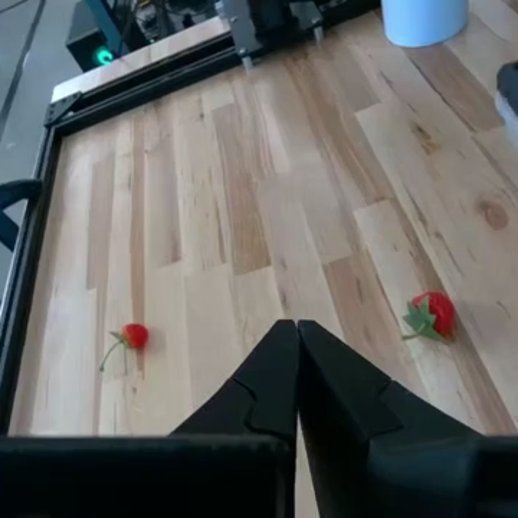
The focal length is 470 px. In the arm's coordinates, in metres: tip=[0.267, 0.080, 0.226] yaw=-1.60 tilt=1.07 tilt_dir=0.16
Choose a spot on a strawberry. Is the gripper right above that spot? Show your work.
Strawberry: at (428, 318)
Spot straight below the gripper: below the picture
Offset right in the picture ~ 0.041 m
Offset up in the picture ~ 0.130 m
Picture right, in the arm's axes = (cos(yaw), sin(yaw)) = (cos(-1.60), sin(-1.60)) = (-0.029, -1.000)
Picture up, in the arm's axes = (-sin(yaw), cos(yaw)) = (1.000, -0.029)
Move = offset right * picture right + offset up * picture up = 0.041 * (-0.029, -1.000) + 0.130 * (1.000, -0.029) = (0.129, -0.045) m
Target = tip + move = (0.267, 0.080) + (0.129, -0.045) = (0.396, 0.035) m
Distance to move = sqrt(0.129**2 + (-0.045)**2) = 0.137 m
Lined up (within 0.02 m)? 0.137 >= 0.02, so no
